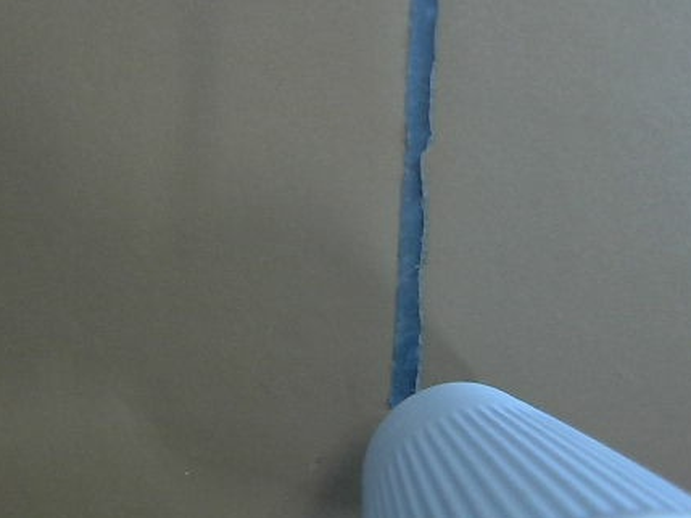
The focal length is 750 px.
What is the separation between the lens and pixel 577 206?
0.840 feet

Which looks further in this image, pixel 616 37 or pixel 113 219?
pixel 616 37

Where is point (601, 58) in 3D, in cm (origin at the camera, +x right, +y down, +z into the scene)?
(8.8, -6.9, 25.7)

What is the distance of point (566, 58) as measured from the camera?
255 mm

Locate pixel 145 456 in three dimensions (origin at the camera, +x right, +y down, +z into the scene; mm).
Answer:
(-62, 61, 234)

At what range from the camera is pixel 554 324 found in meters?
0.26

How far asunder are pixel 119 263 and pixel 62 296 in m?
0.02

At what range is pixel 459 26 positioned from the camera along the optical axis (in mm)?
249

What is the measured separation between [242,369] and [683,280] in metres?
0.15

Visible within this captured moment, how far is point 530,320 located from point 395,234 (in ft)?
0.18

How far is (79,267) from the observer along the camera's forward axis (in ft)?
0.76

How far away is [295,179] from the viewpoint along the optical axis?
0.24 m

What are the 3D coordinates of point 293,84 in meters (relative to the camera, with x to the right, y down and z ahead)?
(-0.017, -0.056, 0.240)

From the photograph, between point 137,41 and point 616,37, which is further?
point 616,37

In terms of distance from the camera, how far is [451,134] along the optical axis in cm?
24.9

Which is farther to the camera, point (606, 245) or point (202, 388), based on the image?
point (606, 245)

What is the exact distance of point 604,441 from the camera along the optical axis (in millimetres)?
258

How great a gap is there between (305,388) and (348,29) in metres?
0.12

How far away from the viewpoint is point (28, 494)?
228mm

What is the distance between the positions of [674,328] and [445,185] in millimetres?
95

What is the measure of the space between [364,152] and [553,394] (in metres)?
0.10
